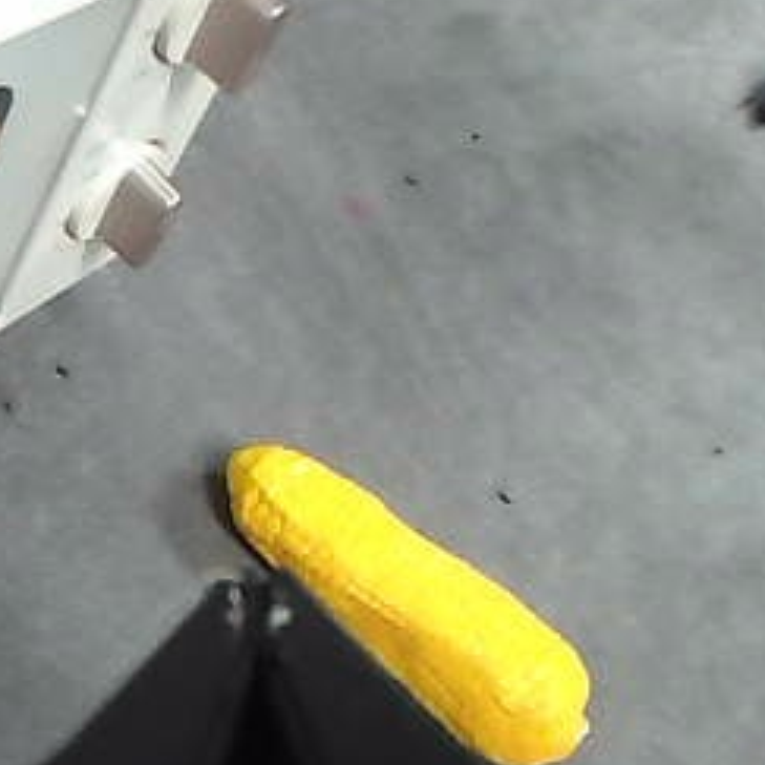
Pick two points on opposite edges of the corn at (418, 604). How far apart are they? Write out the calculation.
True span: about 13.4 cm
Edges: (246, 448), (577, 748)
Span in the image = sqrt((577 - 246)^2 + (748 - 448)^2) = 447 px
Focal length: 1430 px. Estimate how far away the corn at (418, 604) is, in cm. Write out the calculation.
Depth = focal length * true span / span in the image = 1430 * 13.4 / 447 = 42.9 cm
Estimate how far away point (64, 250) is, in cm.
42.8
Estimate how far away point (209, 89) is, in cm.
41.1
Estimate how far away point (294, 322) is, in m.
0.522
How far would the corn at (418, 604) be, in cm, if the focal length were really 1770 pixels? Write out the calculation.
Depth = focal length * true span / span in the image = 1770 * 13.4 / 447 = 53.1 cm
